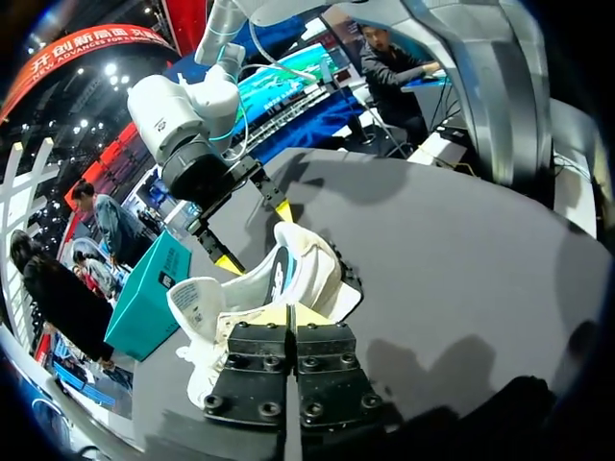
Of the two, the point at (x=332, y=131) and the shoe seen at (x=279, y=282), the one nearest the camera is the shoe seen at (x=279, y=282).
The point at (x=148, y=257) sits 62.6 cm from the camera.
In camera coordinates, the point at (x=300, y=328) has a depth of 8.6 cm.
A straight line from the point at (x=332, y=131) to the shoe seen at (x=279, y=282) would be 264.0 cm long.
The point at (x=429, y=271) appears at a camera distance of 19.7 cm.
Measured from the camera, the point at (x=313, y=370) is 6.4 cm away.
